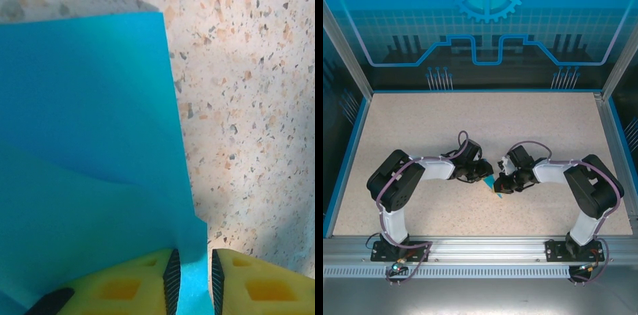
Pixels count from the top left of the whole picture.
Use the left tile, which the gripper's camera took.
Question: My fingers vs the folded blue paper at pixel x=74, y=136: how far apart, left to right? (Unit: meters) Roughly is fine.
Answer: left by 0.03 meters

